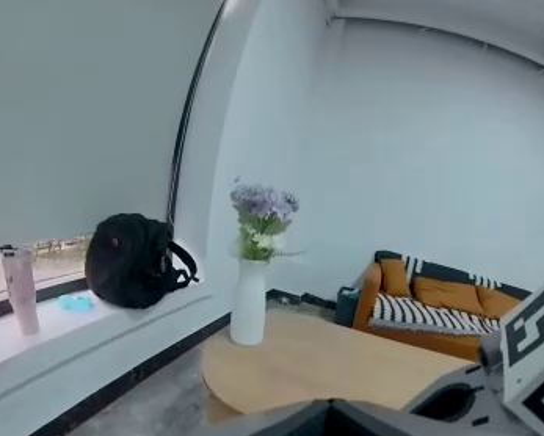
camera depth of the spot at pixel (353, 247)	189 cm
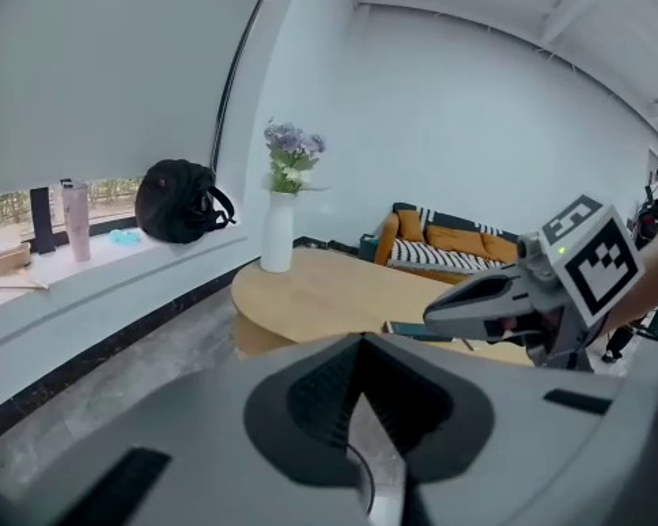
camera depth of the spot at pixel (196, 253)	94 cm
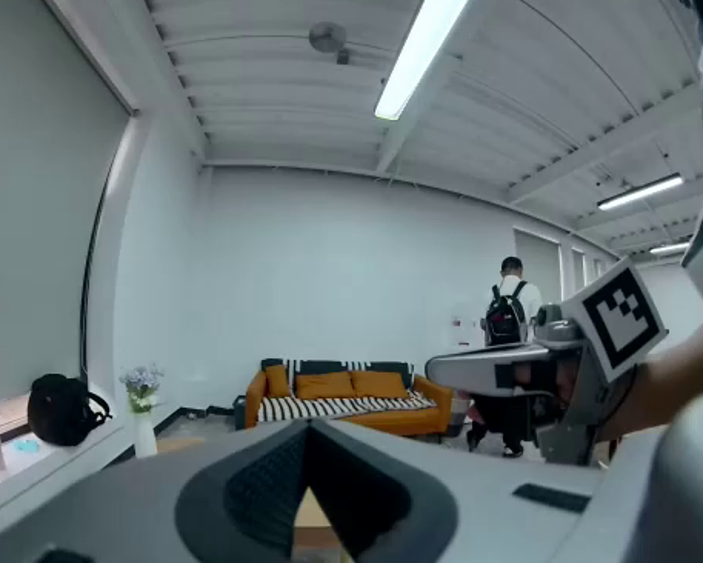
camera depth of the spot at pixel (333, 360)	222 cm
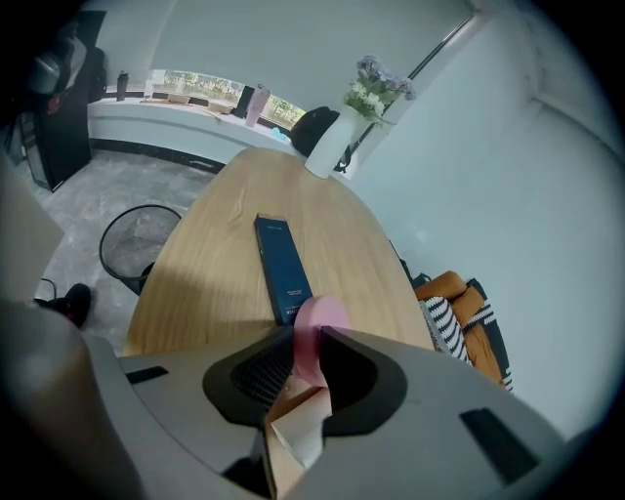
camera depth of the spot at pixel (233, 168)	25 cm
